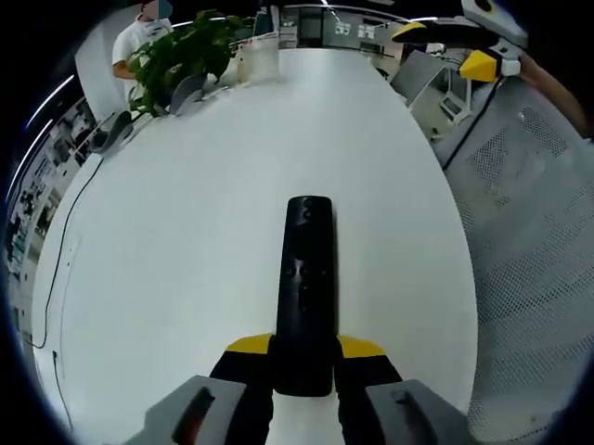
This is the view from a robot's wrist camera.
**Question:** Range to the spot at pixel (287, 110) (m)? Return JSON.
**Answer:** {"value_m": 0.278}

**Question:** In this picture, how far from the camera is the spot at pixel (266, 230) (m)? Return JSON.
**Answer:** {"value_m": 0.170}

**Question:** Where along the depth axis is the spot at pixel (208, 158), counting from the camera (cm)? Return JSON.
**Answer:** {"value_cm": 22.2}

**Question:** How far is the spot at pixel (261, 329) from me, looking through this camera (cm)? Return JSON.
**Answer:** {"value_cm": 13.1}

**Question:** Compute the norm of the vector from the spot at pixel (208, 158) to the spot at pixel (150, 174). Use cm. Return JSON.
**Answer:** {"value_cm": 11.1}

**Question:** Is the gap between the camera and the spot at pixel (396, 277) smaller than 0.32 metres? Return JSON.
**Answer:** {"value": true}

